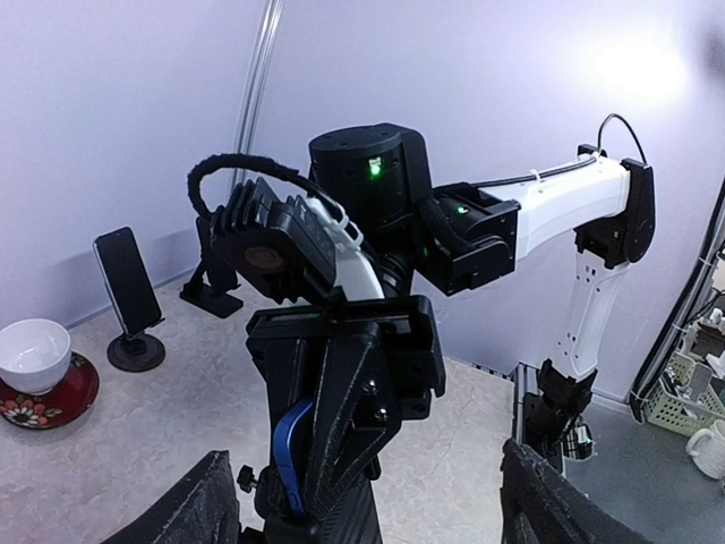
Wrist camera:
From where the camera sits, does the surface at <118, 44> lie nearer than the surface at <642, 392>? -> yep
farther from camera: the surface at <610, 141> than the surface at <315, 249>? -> yep
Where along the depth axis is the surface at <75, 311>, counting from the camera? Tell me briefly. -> I'd estimate 56.2 cm.
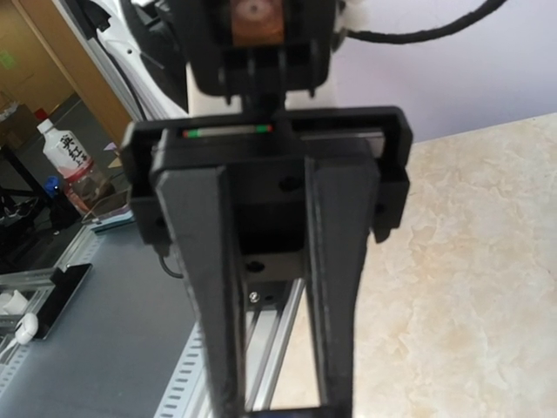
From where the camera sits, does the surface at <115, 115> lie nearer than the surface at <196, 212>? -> nope
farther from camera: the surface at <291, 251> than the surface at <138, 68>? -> nope
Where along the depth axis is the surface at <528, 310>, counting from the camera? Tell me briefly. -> I'd estimate 34.1 cm.
